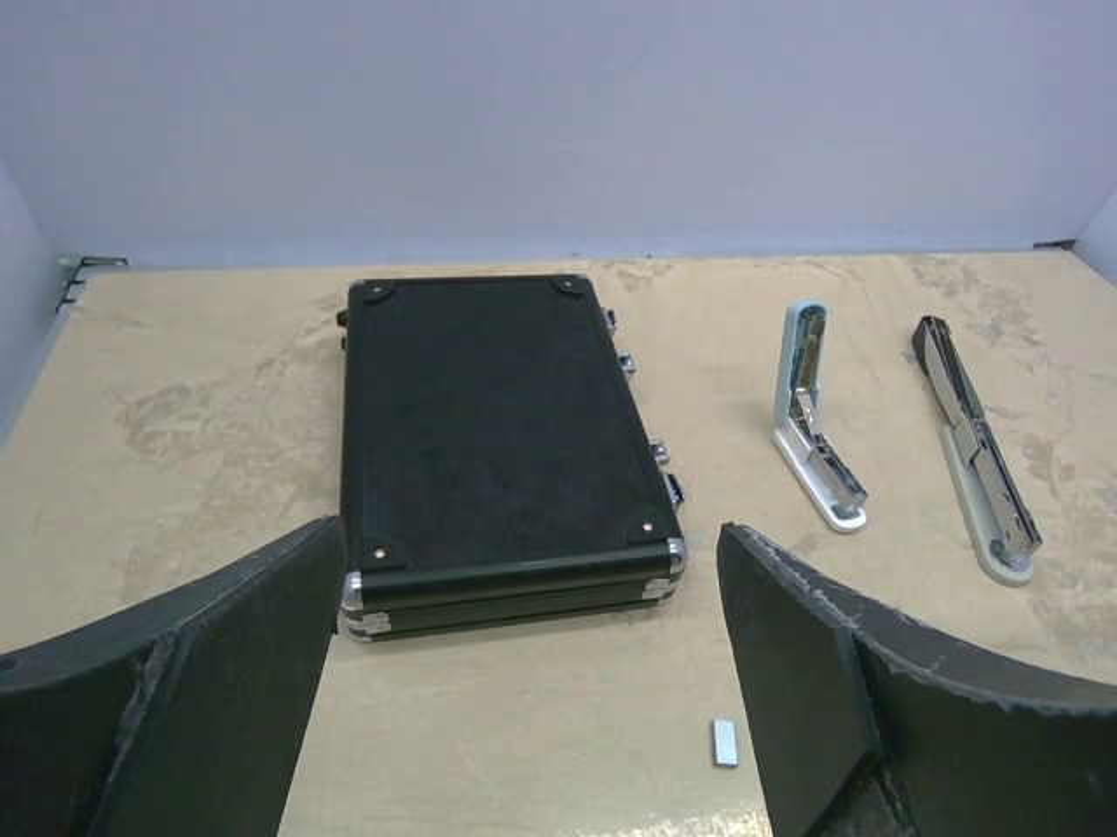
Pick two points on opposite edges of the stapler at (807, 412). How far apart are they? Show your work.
Actual span ≈ 16.5 cm
Endpoints: (786, 315), (834, 529)
Apparent span = √((834 − 786)² + (529 − 315)²) = 219 px
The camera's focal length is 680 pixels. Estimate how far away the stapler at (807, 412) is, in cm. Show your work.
Depth = focal length × actual span / apparent span = 680 × 16.5 / 219 = 51.2 cm
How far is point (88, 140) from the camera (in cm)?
58.2
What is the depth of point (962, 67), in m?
0.672
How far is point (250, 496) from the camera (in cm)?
47.3
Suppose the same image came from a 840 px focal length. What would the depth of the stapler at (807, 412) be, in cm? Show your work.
Depth = focal length × actual span / apparent span = 840 × 16.5 / 219 = 63.3 cm
